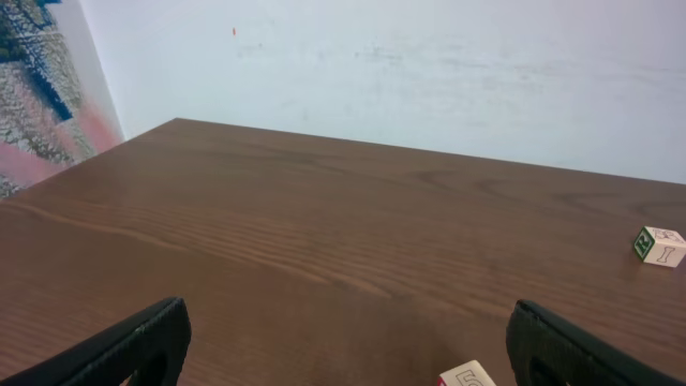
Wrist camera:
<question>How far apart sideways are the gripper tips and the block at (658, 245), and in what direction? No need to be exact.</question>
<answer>right: 33 centimeters</answer>
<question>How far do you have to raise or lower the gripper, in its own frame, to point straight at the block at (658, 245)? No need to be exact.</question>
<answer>down: 13 centimeters</answer>
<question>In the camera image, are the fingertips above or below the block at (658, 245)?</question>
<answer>below</answer>
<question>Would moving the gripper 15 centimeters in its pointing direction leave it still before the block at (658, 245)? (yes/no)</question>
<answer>yes</answer>
